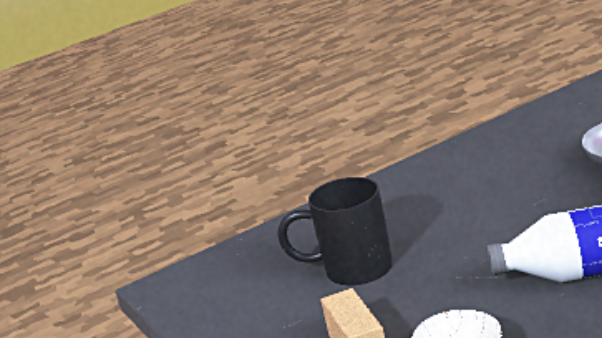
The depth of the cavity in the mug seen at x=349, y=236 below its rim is 8.5 centimetres.
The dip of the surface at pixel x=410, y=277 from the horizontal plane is 0 degrees.
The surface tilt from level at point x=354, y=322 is 0 degrees.
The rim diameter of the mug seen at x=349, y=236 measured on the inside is 7.1 centimetres.
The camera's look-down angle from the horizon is 24 degrees.
